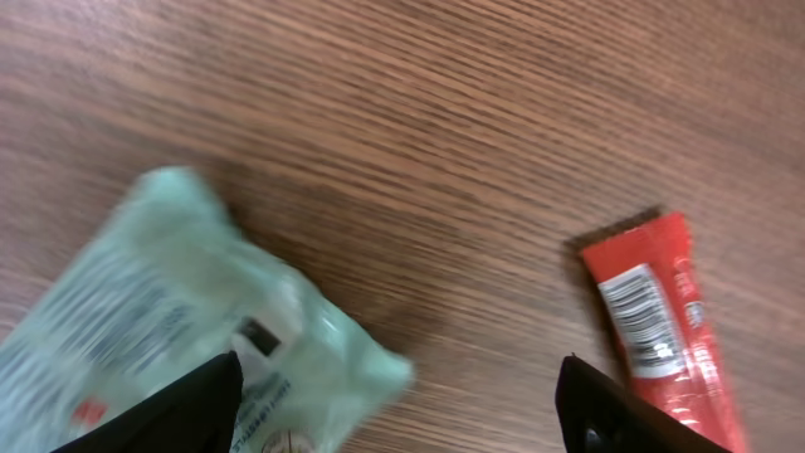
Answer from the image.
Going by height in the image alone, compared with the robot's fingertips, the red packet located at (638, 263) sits higher.
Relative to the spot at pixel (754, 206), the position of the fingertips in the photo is lower.
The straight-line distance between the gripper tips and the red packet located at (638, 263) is 8.0 centimeters.
